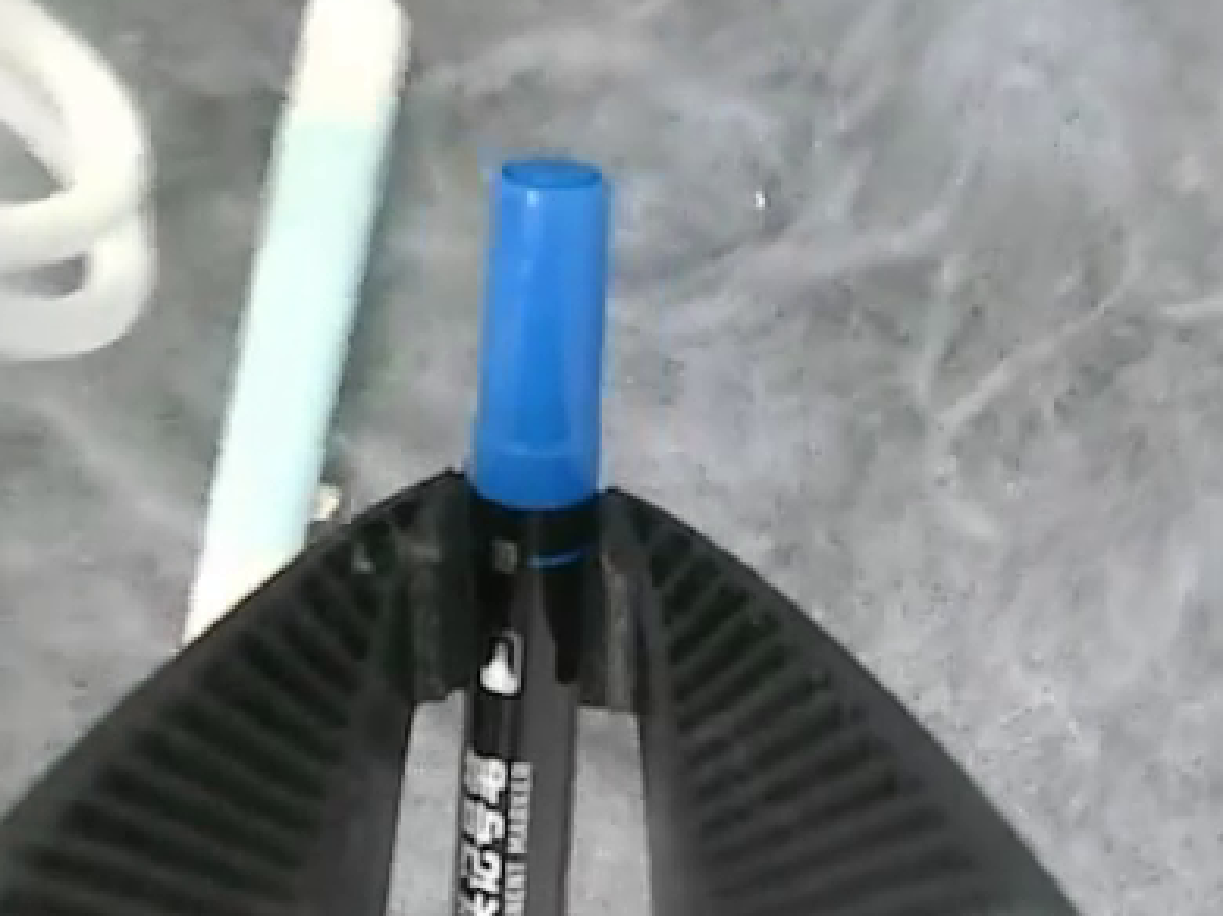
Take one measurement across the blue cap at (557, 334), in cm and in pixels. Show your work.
True size ≈ 1.0 cm
Endpoints: (480, 331), (602, 337)
Size in pixels = √((602 − 480)² + (337 − 331)²) = 122 px
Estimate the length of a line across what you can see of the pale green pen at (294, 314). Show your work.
True size ≈ 1.3 cm
Endpoints: (245, 304), (353, 326)
Size in pixels = √((353 − 245)² + (326 − 304)²) = 110 px
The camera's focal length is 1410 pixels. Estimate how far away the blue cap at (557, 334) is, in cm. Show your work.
Distance from the camera = focal length × true size ÷ size in pixels = 1410 × 1.0 ÷ 122 = 11.6 cm
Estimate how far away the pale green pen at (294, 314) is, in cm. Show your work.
Distance from the camera = focal length × true size ÷ size in pixels = 1410 × 1.3 ÷ 110 = 16.7 cm
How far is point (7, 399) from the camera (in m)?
0.174
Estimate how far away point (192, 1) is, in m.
0.161
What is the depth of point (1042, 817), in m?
0.196
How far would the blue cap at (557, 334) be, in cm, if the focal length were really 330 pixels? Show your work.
Distance from the camera = focal length × true size ÷ size in pixels = 330 × 1.0 ÷ 122 = 2.7 cm
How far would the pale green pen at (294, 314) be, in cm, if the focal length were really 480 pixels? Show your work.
Distance from the camera = focal length × true size ÷ size in pixels = 480 × 1.3 ÷ 110 = 5.7 cm
